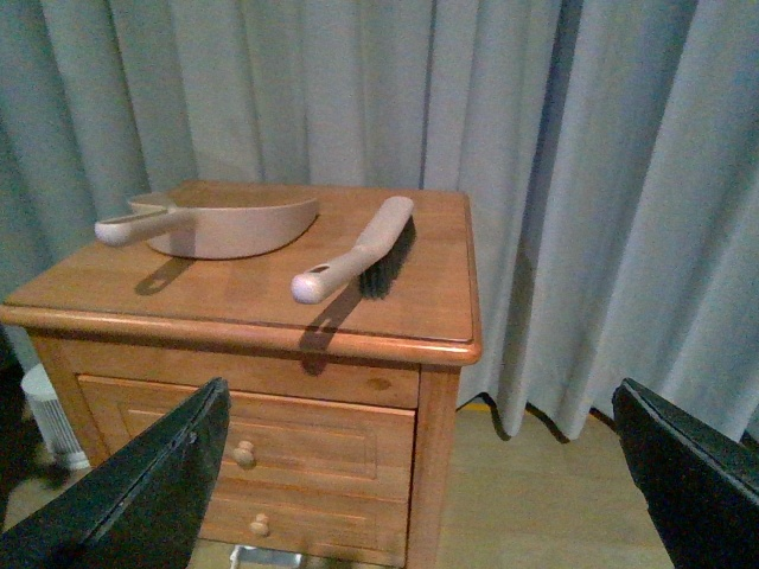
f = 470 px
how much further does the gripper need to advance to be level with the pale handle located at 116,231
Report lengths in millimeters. It's 283 millimeters.
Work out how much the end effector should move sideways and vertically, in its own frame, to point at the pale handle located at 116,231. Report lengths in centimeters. It's 22.6 centimeters left and 8.3 centimeters down in the gripper's frame.
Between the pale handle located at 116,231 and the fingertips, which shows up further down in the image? The fingertips are further down in the image.
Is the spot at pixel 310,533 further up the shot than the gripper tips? No.
